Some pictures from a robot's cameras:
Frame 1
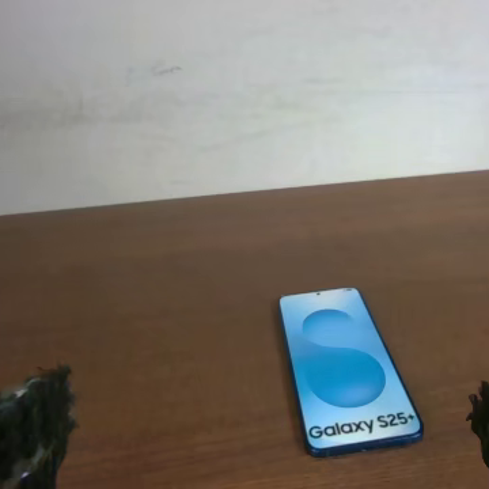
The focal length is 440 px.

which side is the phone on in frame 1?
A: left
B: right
B: right
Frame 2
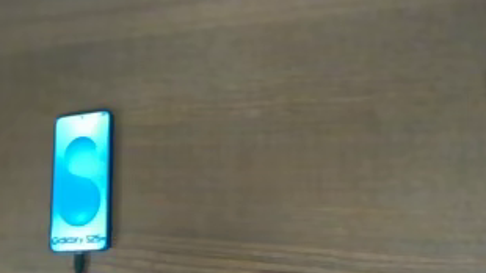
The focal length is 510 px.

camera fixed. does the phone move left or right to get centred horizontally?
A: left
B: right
B: right
